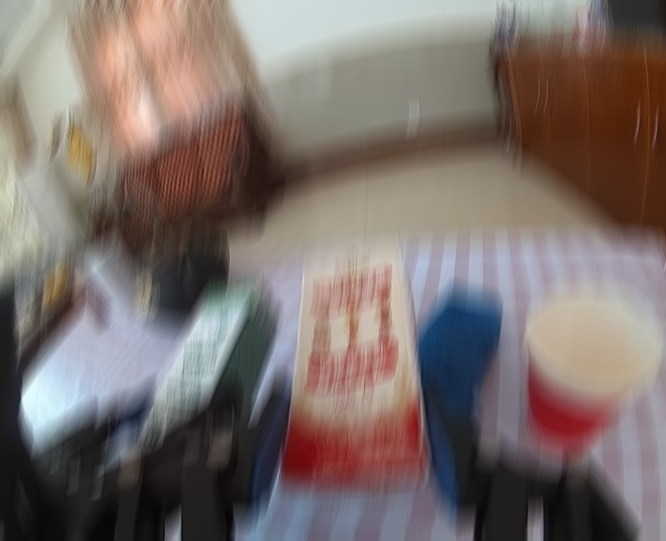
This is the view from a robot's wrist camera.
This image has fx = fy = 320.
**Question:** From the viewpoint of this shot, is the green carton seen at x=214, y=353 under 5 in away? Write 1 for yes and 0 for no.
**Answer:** 0

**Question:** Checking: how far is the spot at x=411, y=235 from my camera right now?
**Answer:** I'd say 52.0 in.

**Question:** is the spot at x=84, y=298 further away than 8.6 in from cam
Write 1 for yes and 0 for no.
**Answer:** 1

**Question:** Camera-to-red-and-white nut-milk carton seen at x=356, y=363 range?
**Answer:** It's 4.5 in away.

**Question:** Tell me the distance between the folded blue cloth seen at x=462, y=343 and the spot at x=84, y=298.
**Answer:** The distance is about 26.4 in.

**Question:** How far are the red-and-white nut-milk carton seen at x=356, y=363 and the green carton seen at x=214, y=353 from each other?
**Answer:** Straight line: 3.9 in.

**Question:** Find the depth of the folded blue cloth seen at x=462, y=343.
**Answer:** I'd estimate 6.5 in.

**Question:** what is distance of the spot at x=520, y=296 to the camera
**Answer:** Close to 9.5 in.

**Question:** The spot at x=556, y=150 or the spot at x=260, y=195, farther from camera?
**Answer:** The spot at x=260, y=195, by depth.

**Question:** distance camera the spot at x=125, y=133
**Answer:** The depth is 93.3 in.

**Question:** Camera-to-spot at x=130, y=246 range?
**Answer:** Close to 86.2 in.

